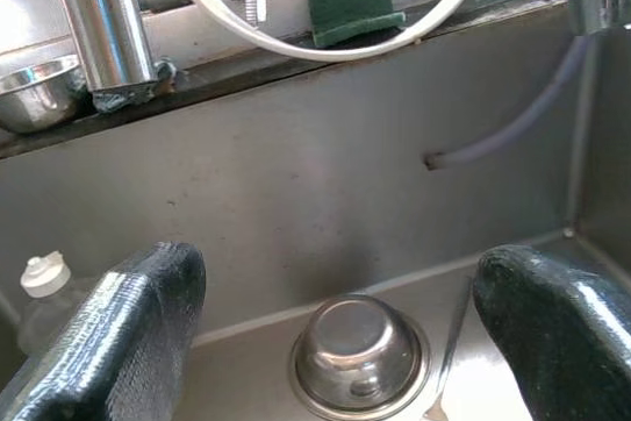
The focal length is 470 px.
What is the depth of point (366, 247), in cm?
42.4
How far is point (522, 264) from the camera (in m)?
0.085
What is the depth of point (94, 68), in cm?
16.1
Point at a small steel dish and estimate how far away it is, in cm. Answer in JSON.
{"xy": [34, 98], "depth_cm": 31.1}
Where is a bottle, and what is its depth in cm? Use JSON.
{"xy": [47, 280], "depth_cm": 30.7}
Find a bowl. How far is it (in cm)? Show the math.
Pixel: (359, 358)
Edge pixels: (304, 330), (412, 396)
Size in pixels = √((412 − 304)² + (396 − 330)²) = 127 px
Real size ≈ 10.0 cm
Depth = focal length × real size ÷ size in pixels = 470 × 10.0 ÷ 127 = 37.0 cm
